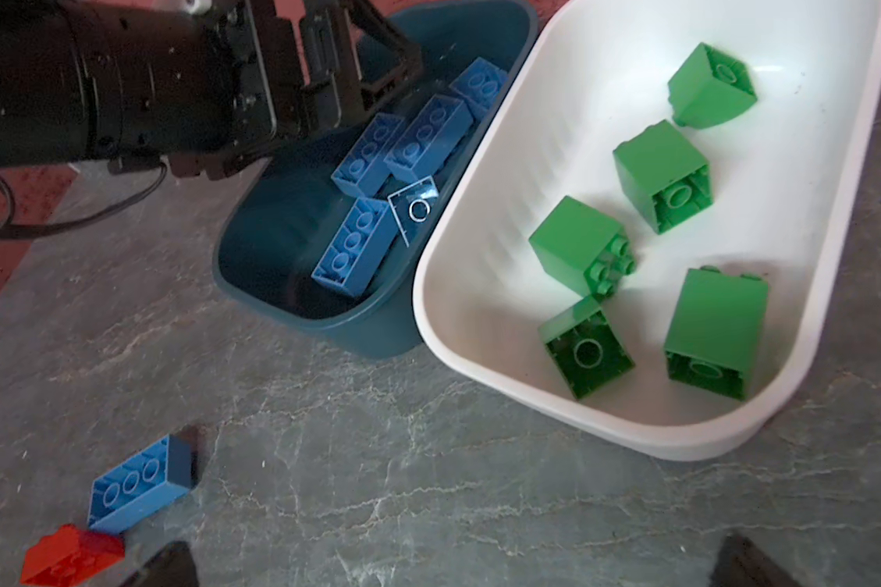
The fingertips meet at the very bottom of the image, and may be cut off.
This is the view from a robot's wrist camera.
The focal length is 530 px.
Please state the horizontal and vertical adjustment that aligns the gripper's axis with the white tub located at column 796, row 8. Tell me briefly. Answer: Approximately 7.2 in right and 3.1 in up.
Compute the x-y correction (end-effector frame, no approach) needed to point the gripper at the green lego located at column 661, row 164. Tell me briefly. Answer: The offset is 4.4 in right and 0.5 in up.
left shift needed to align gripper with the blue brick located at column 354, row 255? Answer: Yes
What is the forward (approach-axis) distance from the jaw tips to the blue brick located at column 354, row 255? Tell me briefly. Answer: That'd be 10.3 in.
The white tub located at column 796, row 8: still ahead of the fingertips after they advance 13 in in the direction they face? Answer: No
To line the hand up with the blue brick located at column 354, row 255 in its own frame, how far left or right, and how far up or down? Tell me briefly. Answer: It's 2.3 in left and 2.5 in down.
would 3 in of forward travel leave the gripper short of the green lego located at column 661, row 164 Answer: Yes
